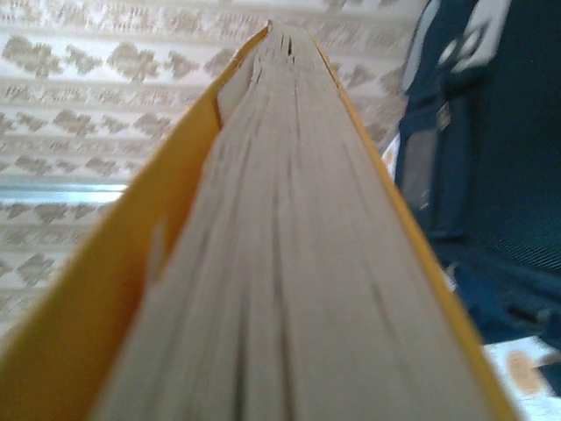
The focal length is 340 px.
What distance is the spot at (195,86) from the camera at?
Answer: 53.0 centimeters.
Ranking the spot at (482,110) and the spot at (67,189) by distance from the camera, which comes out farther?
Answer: The spot at (67,189).
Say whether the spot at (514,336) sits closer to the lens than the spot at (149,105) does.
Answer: Yes.
